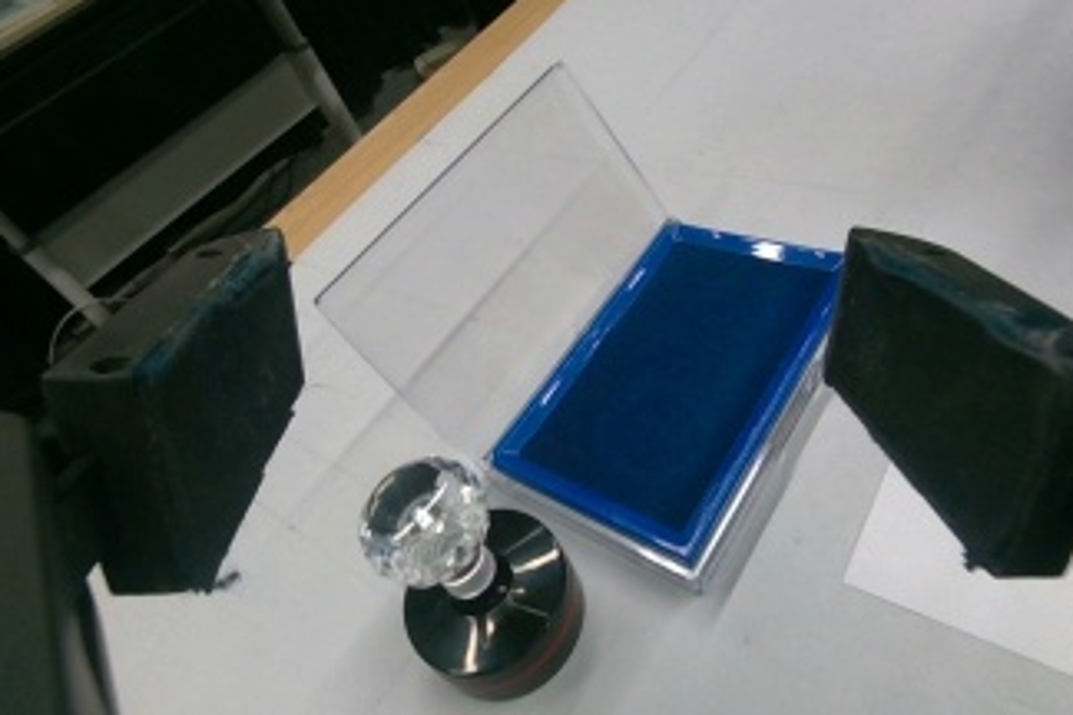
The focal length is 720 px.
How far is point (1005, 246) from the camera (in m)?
0.262
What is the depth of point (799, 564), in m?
0.209
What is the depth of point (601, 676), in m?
0.207
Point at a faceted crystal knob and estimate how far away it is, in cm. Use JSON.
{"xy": [425, 508], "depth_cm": 17.9}
